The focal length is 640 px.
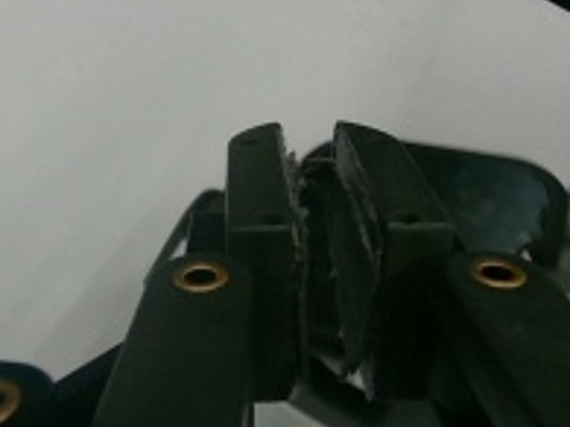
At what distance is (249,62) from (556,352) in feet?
0.965

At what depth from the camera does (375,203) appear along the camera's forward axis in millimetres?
86

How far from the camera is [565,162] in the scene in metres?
0.363

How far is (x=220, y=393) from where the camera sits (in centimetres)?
5.9

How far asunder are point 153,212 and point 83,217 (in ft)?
0.097

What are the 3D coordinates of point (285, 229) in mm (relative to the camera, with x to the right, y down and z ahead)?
(0, 2, 81)

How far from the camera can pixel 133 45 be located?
1.057ft

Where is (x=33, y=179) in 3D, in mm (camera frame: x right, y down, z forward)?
(-107, -14, 265)

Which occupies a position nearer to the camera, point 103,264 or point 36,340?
point 36,340

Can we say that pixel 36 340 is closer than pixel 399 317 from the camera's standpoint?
No

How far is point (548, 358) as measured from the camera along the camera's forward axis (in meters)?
0.063

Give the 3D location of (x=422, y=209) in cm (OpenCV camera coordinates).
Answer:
(1.8, -0.1, 8.4)

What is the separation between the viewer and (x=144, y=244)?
0.865 feet

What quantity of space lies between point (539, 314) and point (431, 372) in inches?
0.77

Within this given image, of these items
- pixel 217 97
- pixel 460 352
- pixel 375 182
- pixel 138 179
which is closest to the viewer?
pixel 460 352

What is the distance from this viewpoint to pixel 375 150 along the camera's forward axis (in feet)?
0.331

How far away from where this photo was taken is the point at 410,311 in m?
0.084

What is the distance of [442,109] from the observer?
360mm

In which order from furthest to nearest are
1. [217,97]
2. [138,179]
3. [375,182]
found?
[217,97] → [138,179] → [375,182]

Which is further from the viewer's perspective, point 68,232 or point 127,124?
point 127,124

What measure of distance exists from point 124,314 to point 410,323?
0.594 feet

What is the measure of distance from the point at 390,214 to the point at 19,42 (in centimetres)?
27.5

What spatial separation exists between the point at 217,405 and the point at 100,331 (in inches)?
7.67
